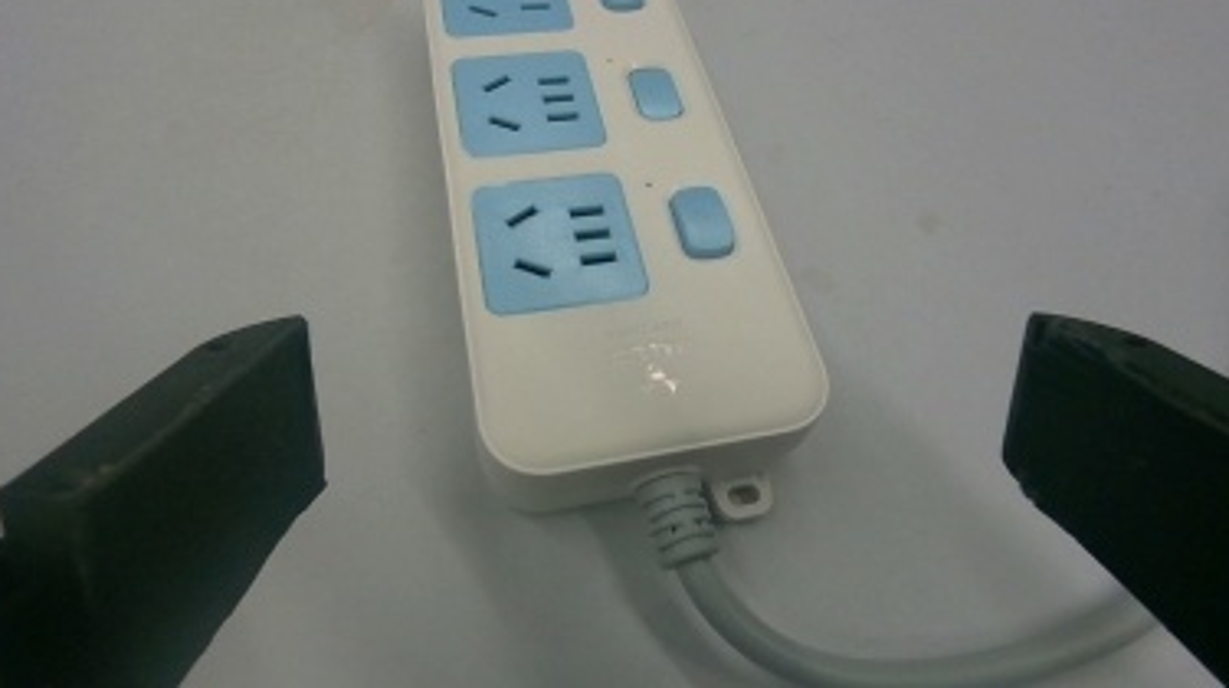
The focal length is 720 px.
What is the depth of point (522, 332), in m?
0.141
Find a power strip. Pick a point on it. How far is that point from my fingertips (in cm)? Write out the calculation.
Where the fingertips would meet: pixel (655, 335), depth ≈ 11.2 cm
Power strip: pixel (643, 362), depth ≈ 14.0 cm
Forward = object depth − fingertip depth = 14.0 − 11.2 = 2.8 cm
Right of the fingertips ≈ 0.0 cm
Down from the fingertips ≈ 0.7 cm
Distance = √(forward² + right² + down²) = √(2.8² + 0.0² + 0.7²) = 2.9 cm
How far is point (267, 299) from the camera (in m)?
0.172
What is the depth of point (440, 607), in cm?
14.1
